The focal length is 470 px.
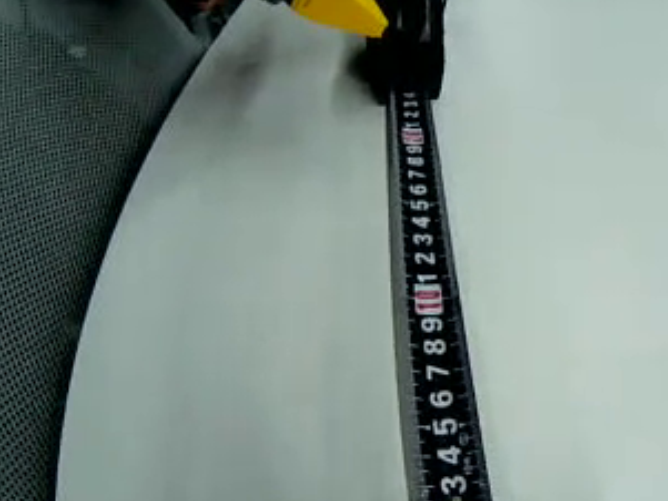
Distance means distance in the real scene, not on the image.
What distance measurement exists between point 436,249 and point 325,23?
12.3 centimetres

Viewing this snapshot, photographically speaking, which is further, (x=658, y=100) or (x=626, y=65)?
(x=626, y=65)

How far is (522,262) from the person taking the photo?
0.187 metres

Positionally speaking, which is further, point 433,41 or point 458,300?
point 433,41

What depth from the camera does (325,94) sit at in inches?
11.52

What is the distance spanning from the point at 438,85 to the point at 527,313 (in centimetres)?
14.7

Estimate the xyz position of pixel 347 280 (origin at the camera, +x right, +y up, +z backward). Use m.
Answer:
(0.006, -0.013, -0.202)

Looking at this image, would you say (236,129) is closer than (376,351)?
No

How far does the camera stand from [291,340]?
0.628ft

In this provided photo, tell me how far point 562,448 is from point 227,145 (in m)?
0.245

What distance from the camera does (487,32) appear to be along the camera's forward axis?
309mm

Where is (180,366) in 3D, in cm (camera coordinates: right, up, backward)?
(-7.0, -4.8, -19.8)

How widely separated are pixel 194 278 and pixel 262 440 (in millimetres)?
90

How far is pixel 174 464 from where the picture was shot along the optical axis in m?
0.172

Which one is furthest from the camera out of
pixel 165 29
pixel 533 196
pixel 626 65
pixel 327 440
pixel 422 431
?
pixel 165 29

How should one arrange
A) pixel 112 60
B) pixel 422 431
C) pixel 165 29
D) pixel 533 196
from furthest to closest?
pixel 165 29 > pixel 112 60 > pixel 533 196 > pixel 422 431

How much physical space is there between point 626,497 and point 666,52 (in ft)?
1.044

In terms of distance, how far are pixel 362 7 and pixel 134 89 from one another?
0.210m

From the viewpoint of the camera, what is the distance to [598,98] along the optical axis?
24.2 centimetres

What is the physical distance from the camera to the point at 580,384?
15.0 centimetres

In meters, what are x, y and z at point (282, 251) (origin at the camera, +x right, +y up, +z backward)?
(-0.024, 0.000, -0.221)

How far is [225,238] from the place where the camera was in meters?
0.236

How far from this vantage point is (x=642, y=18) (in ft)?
0.992
